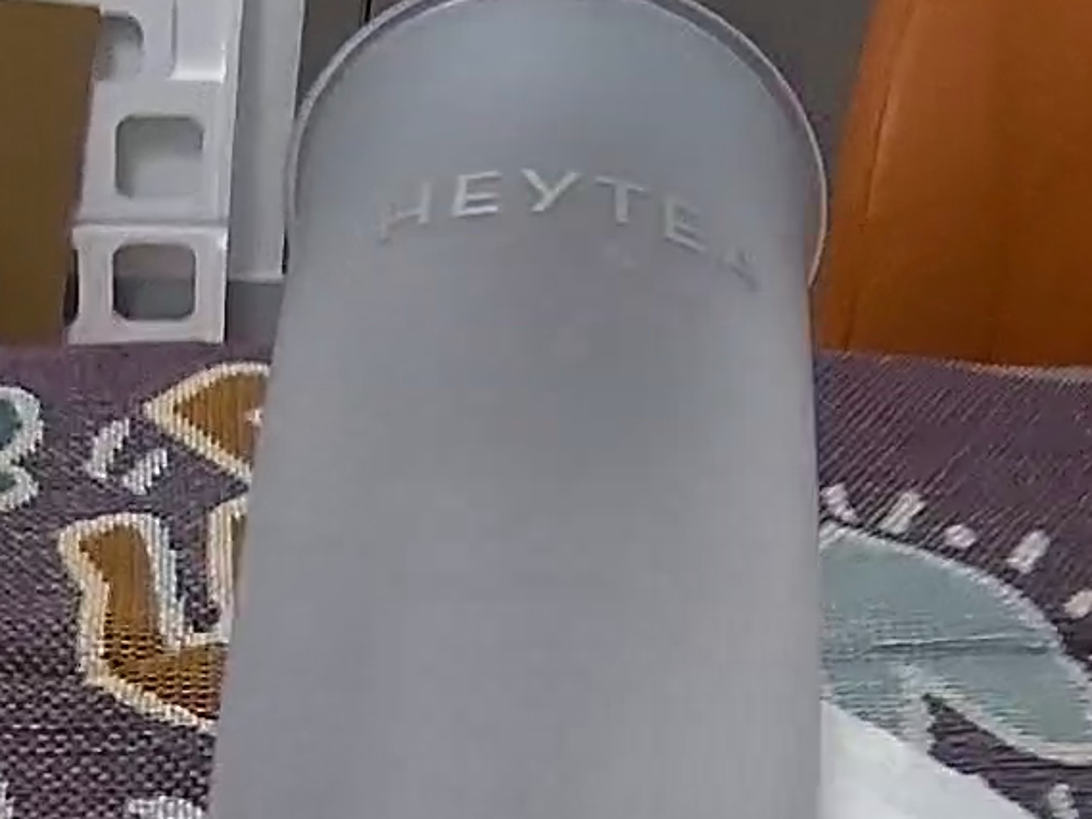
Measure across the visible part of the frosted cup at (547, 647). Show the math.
Real size ≈ 5.5 cm
Edge pixels: (234, 639), (818, 654)
Apparent size = √((818 − 234)² + (654 − 639)²) = 584 px
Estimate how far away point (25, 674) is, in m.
0.325
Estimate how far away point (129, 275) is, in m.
1.606
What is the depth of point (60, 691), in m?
0.322
